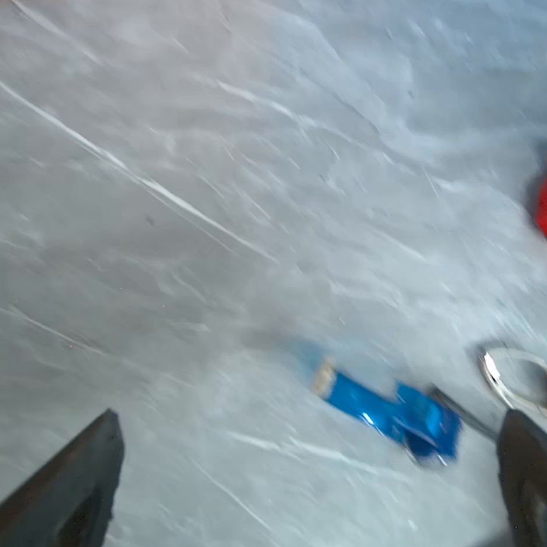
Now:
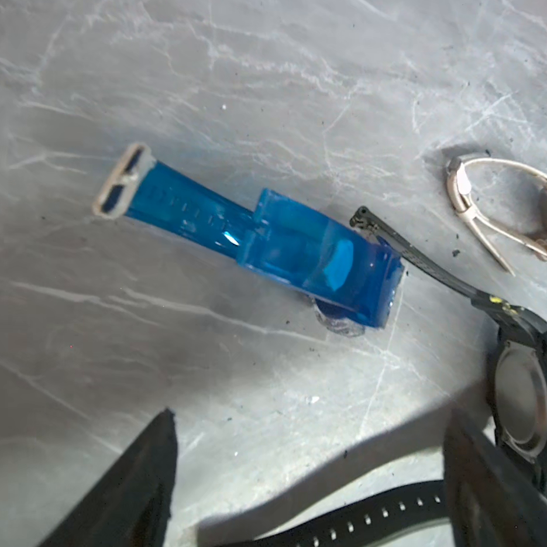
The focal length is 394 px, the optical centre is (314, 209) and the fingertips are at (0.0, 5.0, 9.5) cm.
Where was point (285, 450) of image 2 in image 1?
out of view
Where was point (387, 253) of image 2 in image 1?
[452, 416]
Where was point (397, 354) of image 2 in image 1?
[463, 490]
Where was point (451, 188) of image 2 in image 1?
[484, 370]
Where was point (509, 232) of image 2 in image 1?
[528, 402]
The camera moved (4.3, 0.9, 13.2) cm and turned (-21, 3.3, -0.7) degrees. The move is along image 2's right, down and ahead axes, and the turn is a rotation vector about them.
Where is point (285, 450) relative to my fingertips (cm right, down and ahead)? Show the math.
Match in image 1: out of view, so can't triangulate
Depth by eye ≈ 16.0 cm
Right of the camera ≈ -1.2 cm
Down from the camera ≈ 9.2 cm
Offset = (right, down, depth) − fingertips = (-1.2, 9.2, 16.0) − (0.0, 5.0, 9.5) = (-1.2, 4.2, 6.5) cm
Between the fingers? no
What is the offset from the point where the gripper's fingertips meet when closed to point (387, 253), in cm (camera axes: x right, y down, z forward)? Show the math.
Match in image 1: (452, 416)
Lens distortion: small, but non-square pixels can throw off triangulation
Depth by eye ≈ 13.1 cm
Right of the camera = (x − centre x) × depth ÷ focal length = (387 − 314) × 13.1 ÷ 394 = 2.4 cm
Down from the camera = (y − centre y) × depth ÷ focal length = (253 − 209) × 13.1 ÷ 394 = 1.5 cm
Offset = (right, down, depth) − fingertips = (2.4, 1.5, 13.1) − (0.0, 5.0, 9.5) = (2.4, -3.5, 3.6) cm
Between the fingers? no
